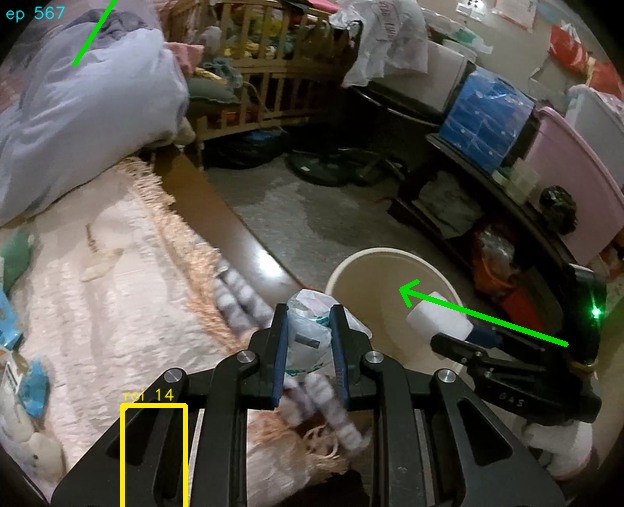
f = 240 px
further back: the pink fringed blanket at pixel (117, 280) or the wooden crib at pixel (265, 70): wooden crib
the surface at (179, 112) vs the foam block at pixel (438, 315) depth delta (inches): 4.0
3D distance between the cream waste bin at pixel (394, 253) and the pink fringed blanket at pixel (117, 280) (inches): 16.6
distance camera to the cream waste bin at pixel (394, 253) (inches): 16.4
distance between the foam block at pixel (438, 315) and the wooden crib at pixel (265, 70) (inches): 40.9
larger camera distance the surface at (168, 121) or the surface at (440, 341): surface at (168, 121)
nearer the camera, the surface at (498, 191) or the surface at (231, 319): surface at (231, 319)
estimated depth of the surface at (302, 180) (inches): 44.3
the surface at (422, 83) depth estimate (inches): 31.3
